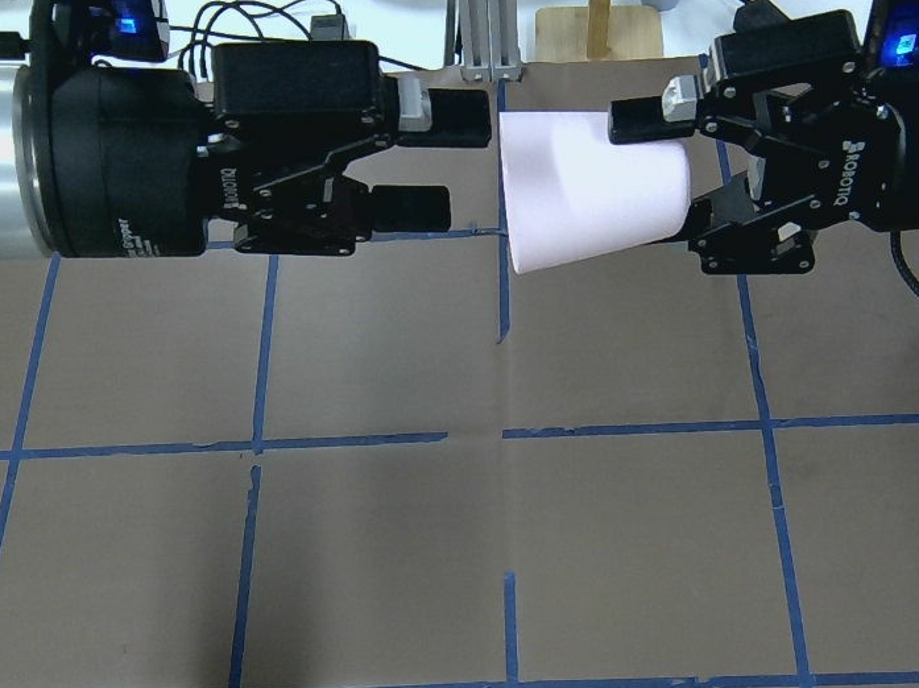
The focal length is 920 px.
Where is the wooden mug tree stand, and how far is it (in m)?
(596, 29), 1.141 m
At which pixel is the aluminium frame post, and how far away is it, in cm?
(488, 4), 97.2 cm
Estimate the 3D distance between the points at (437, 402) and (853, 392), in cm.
40.0
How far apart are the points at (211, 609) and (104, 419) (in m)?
0.23
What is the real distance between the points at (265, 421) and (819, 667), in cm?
55.6
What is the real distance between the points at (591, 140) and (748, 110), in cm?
7.1
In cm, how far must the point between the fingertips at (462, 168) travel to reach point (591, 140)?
6.1
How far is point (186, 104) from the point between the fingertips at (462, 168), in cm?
11.9
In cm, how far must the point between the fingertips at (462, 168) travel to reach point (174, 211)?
12.6
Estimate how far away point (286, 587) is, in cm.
83.2
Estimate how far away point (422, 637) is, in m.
0.81
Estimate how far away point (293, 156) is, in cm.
36.5
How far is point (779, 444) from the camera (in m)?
0.86
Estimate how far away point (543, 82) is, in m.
1.06
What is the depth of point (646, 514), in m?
0.84
